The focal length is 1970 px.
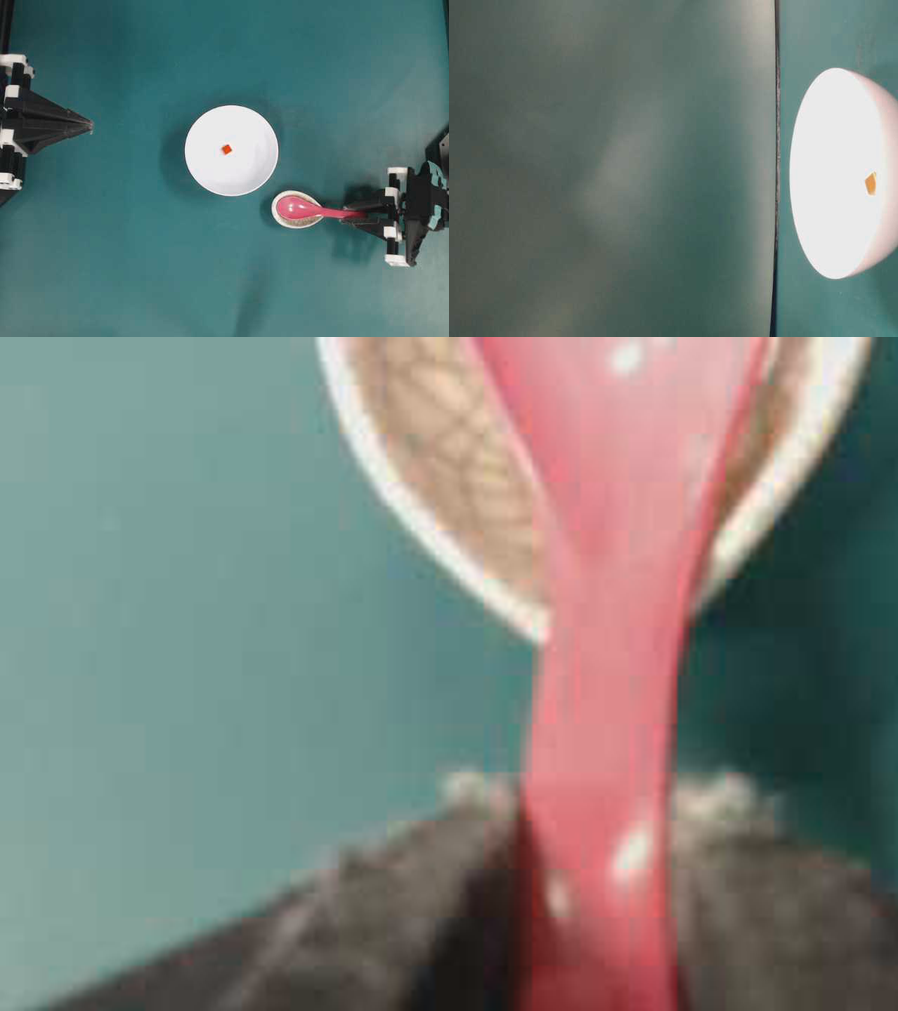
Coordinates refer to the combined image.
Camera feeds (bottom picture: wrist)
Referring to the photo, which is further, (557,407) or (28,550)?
(28,550)

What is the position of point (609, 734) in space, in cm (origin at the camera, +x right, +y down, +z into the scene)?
(1.3, 0.5, 16.2)

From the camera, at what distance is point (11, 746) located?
0.232 metres

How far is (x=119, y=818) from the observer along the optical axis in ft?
0.733

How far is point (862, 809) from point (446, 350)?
7.3cm

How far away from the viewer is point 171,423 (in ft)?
0.841

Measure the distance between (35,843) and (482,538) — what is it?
2.41 inches

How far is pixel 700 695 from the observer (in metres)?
0.217

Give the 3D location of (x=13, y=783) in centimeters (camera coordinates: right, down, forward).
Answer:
(-5.0, 1.3, 22.9)

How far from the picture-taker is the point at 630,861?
0.510ft

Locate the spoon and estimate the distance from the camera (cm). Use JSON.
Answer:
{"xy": [606, 695], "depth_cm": 16.4}

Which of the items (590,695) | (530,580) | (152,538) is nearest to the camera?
(590,695)

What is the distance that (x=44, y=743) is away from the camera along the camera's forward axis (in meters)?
0.232

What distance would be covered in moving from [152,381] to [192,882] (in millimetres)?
76

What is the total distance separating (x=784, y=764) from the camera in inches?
8.27

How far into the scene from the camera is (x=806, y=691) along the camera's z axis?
0.704ft

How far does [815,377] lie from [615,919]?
78mm

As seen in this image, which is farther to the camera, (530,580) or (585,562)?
(530,580)
